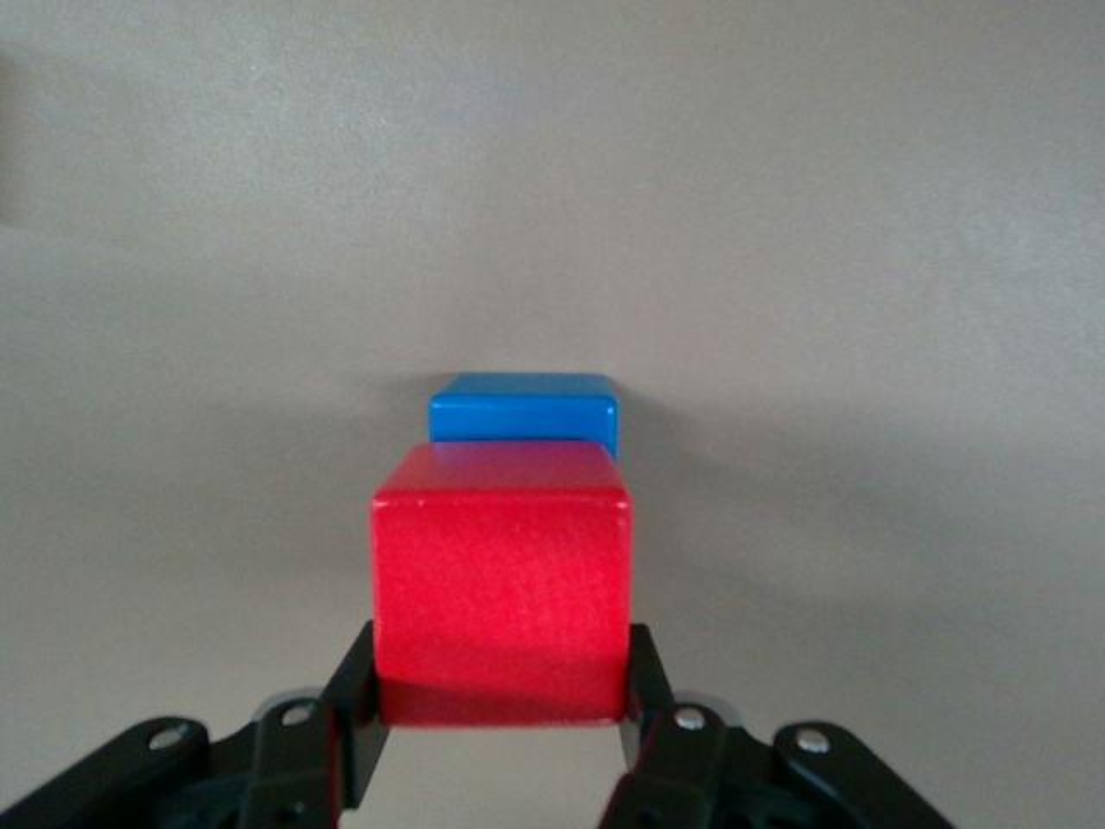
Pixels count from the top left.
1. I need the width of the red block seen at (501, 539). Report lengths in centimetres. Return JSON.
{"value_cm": 5.0}
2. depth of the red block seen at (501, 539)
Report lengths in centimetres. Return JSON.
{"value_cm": 12.9}
